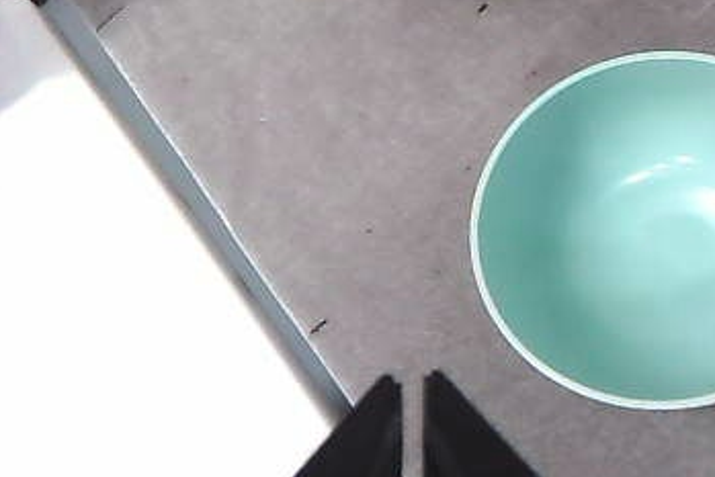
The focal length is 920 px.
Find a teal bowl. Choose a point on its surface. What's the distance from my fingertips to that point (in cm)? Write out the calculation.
Where the fingertips would meet: at (415, 405), depth ≈ 12.3 cm
Teal bowl: at (666, 226), depth ≈ 34.5 cm
Forward = object depth - fingertip depth = 34.5 - 12.3 = 22.2 cm
Right of the fingertips ≈ 9.6 cm
Down from the fingertips ≈ -1.4 cm
Distance = √(forward² + right² + down²) = √(22.2² + 9.6² + (-1.4)²) = 24.2 cm
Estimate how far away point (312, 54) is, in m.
0.438
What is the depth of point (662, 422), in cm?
32.6
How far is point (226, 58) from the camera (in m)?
0.456
